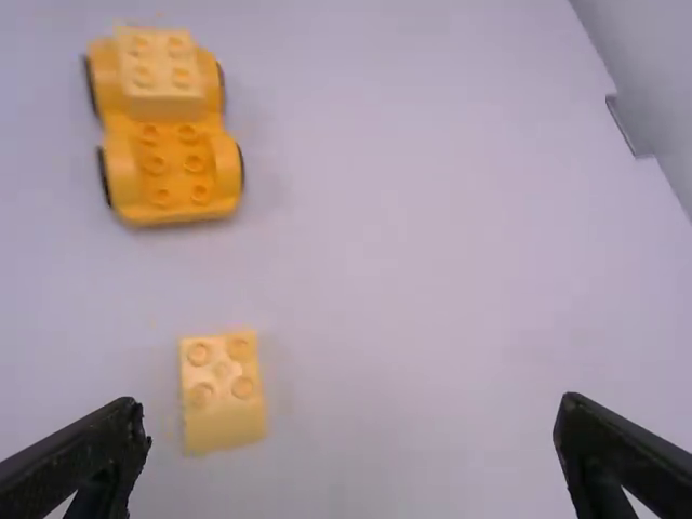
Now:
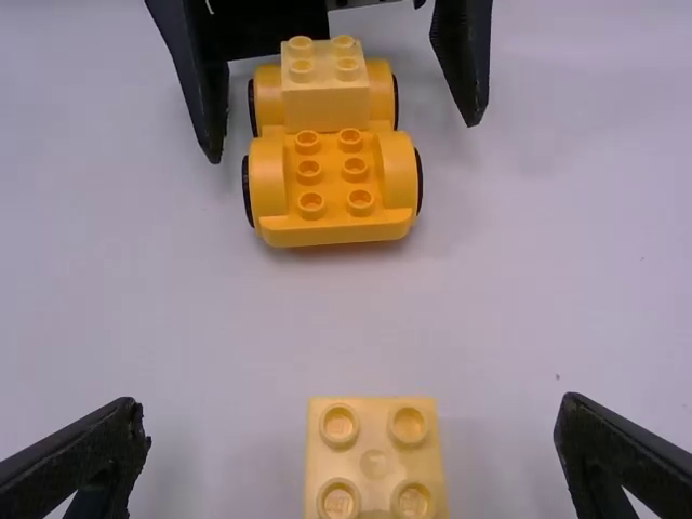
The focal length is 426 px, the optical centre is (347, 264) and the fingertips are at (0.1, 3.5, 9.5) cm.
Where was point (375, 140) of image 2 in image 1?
[207, 138]
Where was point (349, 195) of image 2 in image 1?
[191, 189]
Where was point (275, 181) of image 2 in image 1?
[129, 175]
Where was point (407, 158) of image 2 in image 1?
[232, 157]
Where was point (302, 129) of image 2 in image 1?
[144, 121]
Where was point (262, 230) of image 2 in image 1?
[122, 216]
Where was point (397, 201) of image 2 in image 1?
[226, 192]
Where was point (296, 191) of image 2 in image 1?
[147, 185]
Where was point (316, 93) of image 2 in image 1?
[156, 98]
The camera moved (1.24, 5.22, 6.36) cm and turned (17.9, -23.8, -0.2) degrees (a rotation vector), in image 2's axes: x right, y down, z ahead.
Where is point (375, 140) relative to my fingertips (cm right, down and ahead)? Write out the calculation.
Same point in image 1: (207, 138)
Lens distortion: small
Corrected for the turn = (207, 138) rotated by (-17.9, 23.8, 0.2) degrees = (392, 279)
Shift in y = 279 − 140 = 139 px
Pixels from centre = 279 − 264 = 15 px
Depth = (focal length × move down − pixels from centre × move ahead) / shift = (426 × 5.22 − 15 × 6.36) / 139 = (2223.72 − 95.4) / 139 = 2128.32 / 139 = 15.3 cm
Right of the camera = (x − centre x) × depth / focal length = (375 − 347) × 15.3 / 426 = 1.0 cm
Down from the camera = (y − centre y) × depth / focal length = (140 − 264) × 15.3 / 426 = -4.5 cm
From the fingertips = (right, down, depth) − fingertips = (1.0, -4.5, 15.3) − (0.1, 3.5, 9.5) = (0.9, -8.0, 5.8) cm
Between the fingers? no
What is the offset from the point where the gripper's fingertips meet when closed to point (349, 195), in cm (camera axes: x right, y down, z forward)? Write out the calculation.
Same point in image 1: (191, 189)
Lens distortion: small
Corrected for the turn = (191, 189) rotated by (-17.9, 23.8, 0.2) degrees = (376, 325)
Shift in y = 325 − 195 = 130 px
Pixels from centre = 325 − 264 = 61 px
Depth = (focal length × move down − pixels from centre × move ahead) / shift = (426 × 5.22 − 61 × 6.36) / 130 = (2223.72 − 387.96) / 130 = 1835.76 / 130 = 14.1 cm
Right of the camera = (x − centre x) × depth / focal length = (349 − 347) × 14.1 / 426 = 0.1 cm
Down from the camera = (y − centre y) × depth / focal length = (195 − 264) × 14.1 / 426 = -2.3 cm
From the fingertips = (right, down, depth) − fingertips = (0.1, -2.3, 14.1) − (0.1, 3.5, 9.5) = (0.0, -5.8, 4.6) cm
Between the fingers? no
